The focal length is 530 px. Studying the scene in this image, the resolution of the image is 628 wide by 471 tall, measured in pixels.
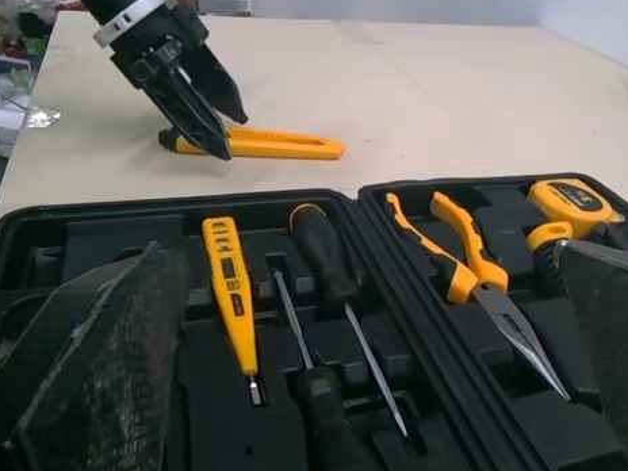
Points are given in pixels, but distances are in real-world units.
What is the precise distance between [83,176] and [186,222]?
103 millimetres

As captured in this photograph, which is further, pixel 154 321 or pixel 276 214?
pixel 276 214

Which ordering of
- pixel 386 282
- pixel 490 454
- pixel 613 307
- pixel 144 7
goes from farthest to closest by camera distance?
pixel 144 7
pixel 386 282
pixel 490 454
pixel 613 307

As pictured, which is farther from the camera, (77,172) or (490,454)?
(77,172)

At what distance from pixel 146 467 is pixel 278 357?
0.518 feet

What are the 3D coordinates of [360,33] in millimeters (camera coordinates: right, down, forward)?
(67, -294, 755)

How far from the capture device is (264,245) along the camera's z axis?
296 millimetres

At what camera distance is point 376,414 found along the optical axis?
216mm

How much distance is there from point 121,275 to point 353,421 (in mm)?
155

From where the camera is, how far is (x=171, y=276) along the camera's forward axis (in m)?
0.093

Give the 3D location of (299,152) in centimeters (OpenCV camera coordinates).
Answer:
(-1.1, -6.5, 41.1)

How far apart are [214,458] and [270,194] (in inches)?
6.56

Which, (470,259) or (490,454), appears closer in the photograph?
(490,454)

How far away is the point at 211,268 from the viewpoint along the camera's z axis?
0.899 feet

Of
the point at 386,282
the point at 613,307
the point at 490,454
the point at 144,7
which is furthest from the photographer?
the point at 144,7

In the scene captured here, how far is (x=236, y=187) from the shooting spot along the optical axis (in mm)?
367

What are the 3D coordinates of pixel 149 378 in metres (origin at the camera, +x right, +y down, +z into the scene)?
(-0.024, 0.021, 0.080)

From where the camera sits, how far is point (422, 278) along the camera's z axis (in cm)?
26.9

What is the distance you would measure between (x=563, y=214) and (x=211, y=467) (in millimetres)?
264

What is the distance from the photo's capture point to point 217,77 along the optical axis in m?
0.407

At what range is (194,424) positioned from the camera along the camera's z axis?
7.97 inches

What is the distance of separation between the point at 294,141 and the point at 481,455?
0.285 m

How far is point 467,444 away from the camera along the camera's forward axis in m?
0.200
